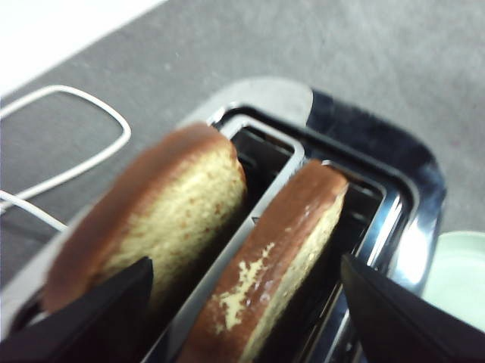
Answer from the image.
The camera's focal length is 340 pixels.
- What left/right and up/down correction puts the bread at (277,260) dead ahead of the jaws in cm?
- right 0.9 cm and up 0.5 cm
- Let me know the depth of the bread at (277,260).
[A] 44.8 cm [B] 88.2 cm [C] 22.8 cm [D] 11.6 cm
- [D]
